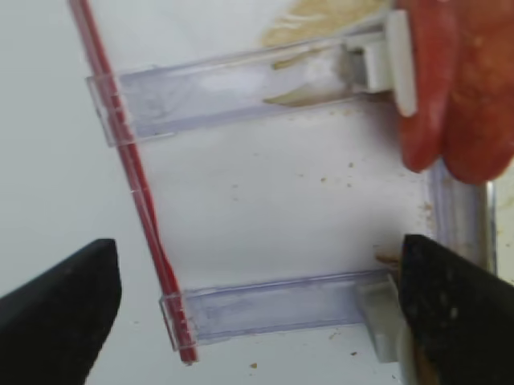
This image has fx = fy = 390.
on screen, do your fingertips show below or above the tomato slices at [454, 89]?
below
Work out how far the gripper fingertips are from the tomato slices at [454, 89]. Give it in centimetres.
11.1
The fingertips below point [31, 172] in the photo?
yes
